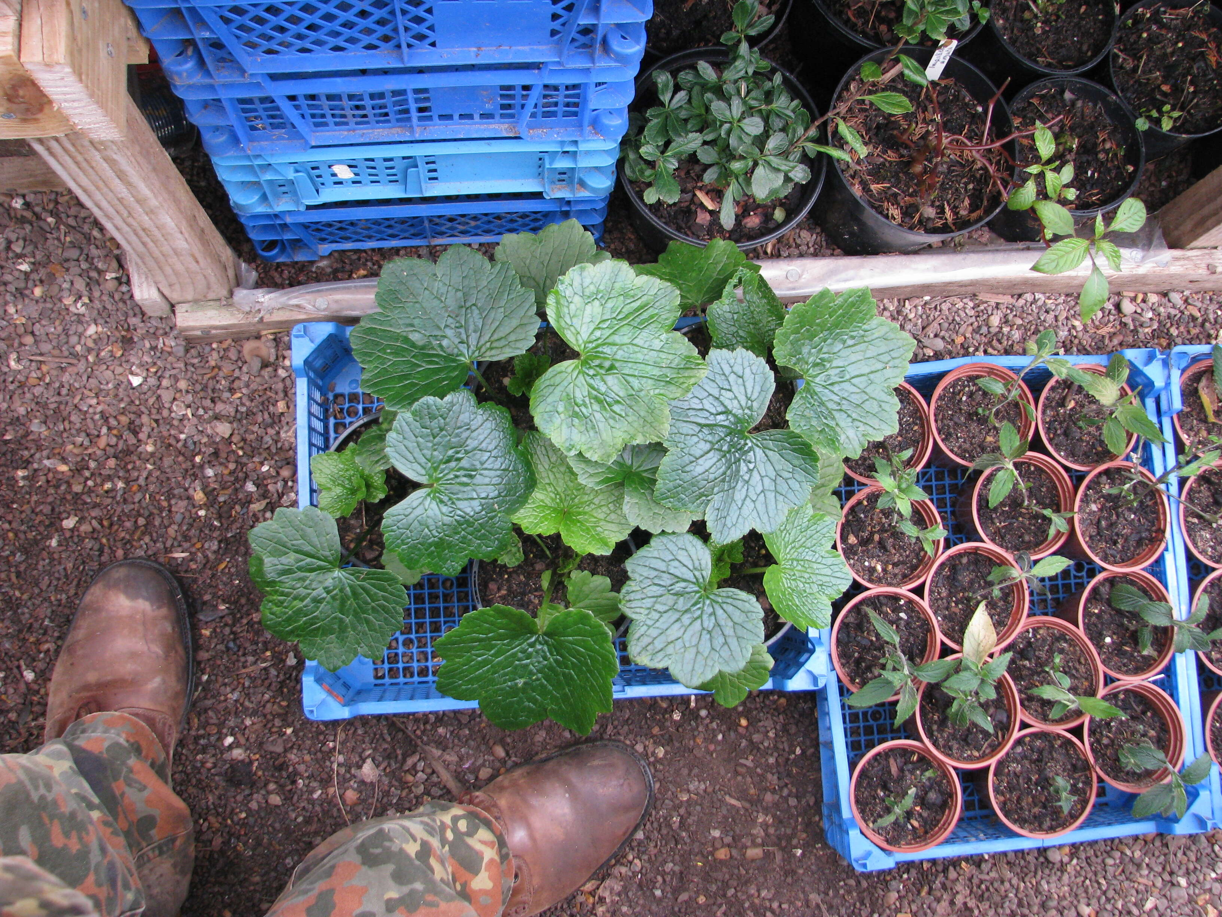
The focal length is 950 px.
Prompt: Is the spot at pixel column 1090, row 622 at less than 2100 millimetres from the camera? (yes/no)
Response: Yes.

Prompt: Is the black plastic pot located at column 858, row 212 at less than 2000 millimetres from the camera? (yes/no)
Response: Yes.

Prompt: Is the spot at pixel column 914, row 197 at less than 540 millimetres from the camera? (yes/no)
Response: No.

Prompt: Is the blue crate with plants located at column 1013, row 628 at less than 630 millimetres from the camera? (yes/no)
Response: No.

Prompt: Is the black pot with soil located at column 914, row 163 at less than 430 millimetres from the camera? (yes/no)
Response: No.

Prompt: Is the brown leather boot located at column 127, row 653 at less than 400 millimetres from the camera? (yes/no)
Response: No.

